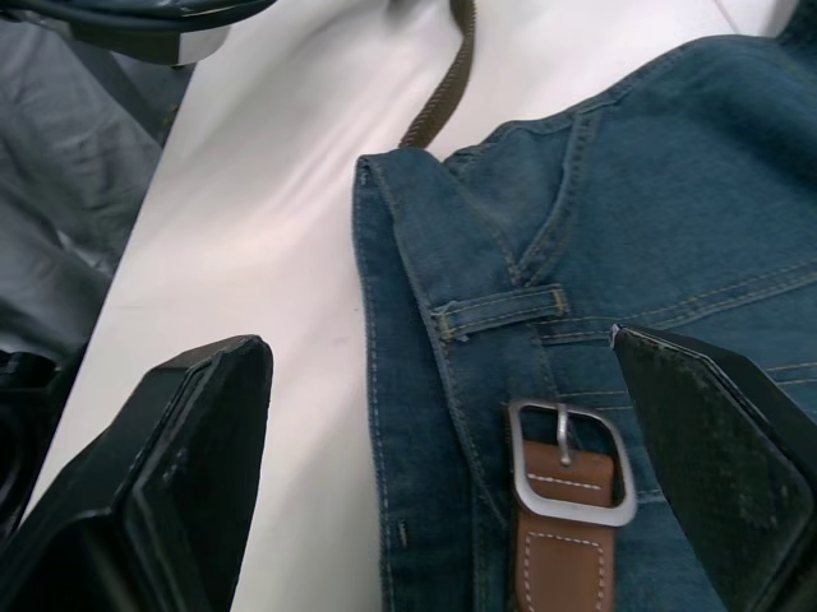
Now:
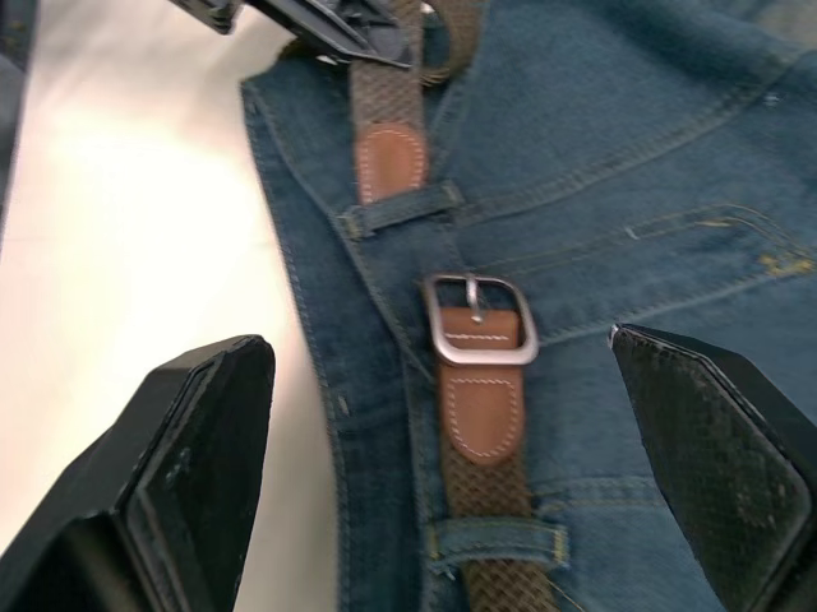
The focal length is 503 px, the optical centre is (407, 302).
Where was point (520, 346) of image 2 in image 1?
[614, 503]
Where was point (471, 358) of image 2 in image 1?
[555, 511]
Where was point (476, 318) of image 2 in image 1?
[565, 459]
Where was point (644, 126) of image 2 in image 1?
[774, 254]
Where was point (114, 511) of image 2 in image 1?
on the gripper
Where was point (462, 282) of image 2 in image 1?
[553, 413]
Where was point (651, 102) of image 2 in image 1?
[784, 228]
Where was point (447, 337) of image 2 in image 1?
[529, 478]
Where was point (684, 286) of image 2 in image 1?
out of view
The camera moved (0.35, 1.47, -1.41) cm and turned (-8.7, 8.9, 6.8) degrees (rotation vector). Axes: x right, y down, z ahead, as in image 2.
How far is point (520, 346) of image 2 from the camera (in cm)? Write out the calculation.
Same point in image 1: (614, 503)
Lens distortion: small
Without the rotation = (614, 503) rotated by (8.7, -8.9, -6.8) degrees = (537, 393)
Disparity in y = 393 - 346 = 47 px
Pixels from centre = 393 - 302 = 91 px
Depth = (focal length * move down - pixels from centre * move ahead) / disparity = (503 * 1.47 - 91 * (-1.41)) / 47 = (739.41 - (-128.31)) / 47 = 867.72 / 47 = 18.5 cm
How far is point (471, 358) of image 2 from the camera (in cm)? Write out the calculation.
Same point in image 1: (555, 511)
Lens distortion: small
Without the rotation = (555, 511) rotated by (8.7, -8.9, -6.8) degrees = (486, 408)
Disparity in y = 408 - 358 = 50 px
Pixels from centre = 408 - 302 = 106 px
Depth = (focal length * move down - pixels from centre * move ahead) / disparity = (503 * 1.47 - 106 * (-1.41)) / 50 = (739.41 - (-149.46)) / 50 = 888.87 / 50 = 17.8 cm
